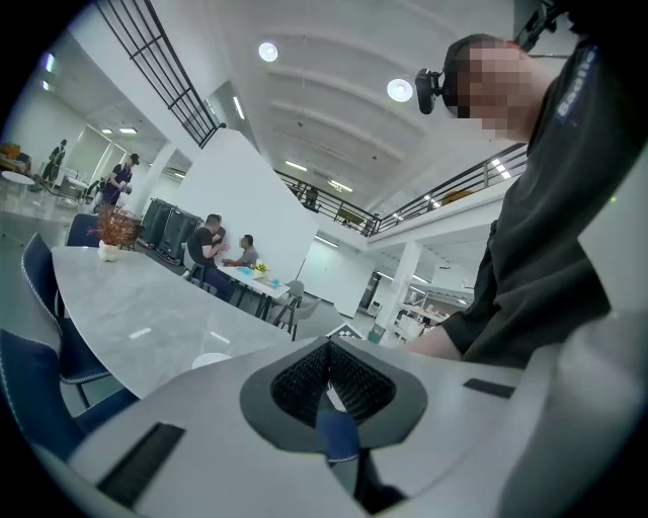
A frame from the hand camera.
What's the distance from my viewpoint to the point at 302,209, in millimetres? 3255 millimetres
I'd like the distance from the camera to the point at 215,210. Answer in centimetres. 288.2 centimetres
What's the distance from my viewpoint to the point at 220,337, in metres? 0.462 metres
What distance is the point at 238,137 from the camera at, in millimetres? 3086 millimetres
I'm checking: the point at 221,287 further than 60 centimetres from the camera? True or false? True
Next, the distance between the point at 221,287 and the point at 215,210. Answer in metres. 2.338 metres
